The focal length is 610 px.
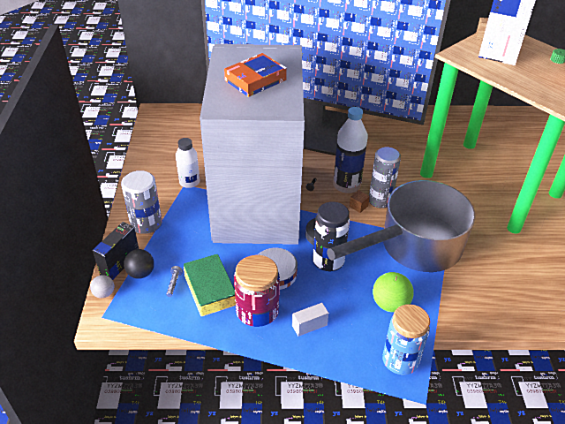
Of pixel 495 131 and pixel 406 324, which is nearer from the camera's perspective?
pixel 406 324

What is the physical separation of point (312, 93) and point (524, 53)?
1.574ft

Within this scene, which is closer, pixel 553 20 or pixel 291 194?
pixel 291 194

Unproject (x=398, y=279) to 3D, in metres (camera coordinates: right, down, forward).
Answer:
(0.210, 0.122, 1.104)

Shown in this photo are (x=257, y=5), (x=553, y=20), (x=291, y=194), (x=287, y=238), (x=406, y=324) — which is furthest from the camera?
(x=553, y=20)

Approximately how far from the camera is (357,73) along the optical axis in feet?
4.561

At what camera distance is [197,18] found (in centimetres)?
145.1

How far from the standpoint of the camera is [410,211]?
131.3 centimetres

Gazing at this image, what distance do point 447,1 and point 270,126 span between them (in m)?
0.473

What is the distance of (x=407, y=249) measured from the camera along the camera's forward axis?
1182mm

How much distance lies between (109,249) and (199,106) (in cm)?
59.3

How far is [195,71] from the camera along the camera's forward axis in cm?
155.0

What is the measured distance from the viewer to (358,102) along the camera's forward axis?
1.439 meters

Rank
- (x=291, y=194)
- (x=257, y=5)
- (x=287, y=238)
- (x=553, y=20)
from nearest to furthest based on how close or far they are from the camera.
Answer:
(x=291, y=194) → (x=287, y=238) → (x=257, y=5) → (x=553, y=20)

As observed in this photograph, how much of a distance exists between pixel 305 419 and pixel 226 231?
825 mm

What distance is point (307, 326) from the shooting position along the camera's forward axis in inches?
42.68

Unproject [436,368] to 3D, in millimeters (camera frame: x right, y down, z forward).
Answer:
(486, 494, 1928)

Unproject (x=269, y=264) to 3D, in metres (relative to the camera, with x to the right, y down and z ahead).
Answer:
(-0.022, 0.091, 1.061)

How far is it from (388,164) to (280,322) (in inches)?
15.52

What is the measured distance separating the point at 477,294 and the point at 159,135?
2.740 feet

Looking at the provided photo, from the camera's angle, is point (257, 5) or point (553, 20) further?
point (553, 20)

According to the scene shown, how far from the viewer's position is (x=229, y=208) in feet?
3.888

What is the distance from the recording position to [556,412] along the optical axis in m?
1.826
